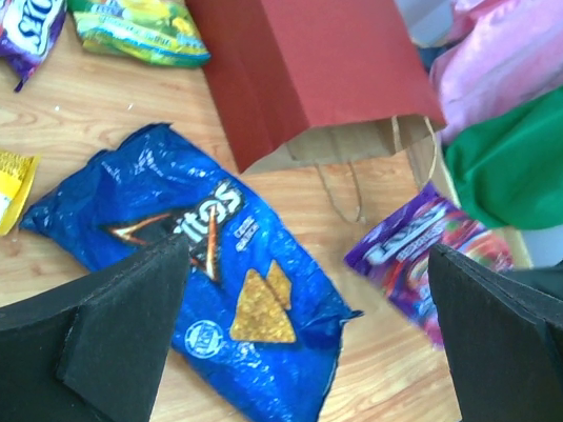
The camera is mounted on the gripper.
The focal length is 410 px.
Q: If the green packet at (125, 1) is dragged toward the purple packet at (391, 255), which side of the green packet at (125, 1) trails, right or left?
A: left
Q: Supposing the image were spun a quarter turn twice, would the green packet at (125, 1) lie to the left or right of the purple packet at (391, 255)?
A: right
